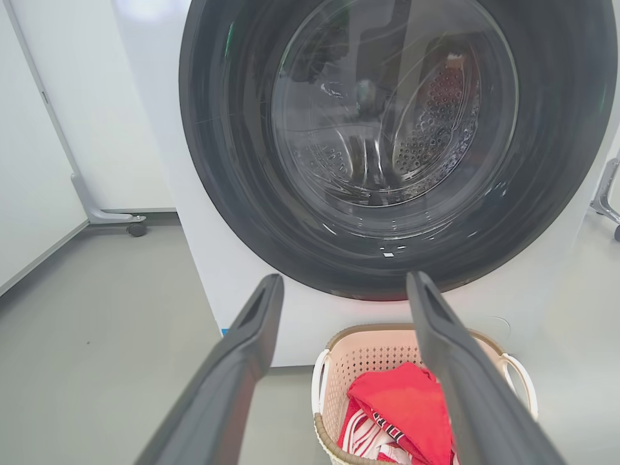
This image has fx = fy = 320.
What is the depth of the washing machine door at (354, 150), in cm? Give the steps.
True span ≈ 44.6 cm
Endpoints: (189, 150), (598, 150)
Apparent span = 598 - 189 = 409 px
Depth = focal length * true span / apparent span = 320 * 44.6 / 409 = 34.9 cm
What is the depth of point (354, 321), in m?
0.527
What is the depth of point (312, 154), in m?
0.418
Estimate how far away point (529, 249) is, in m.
0.462
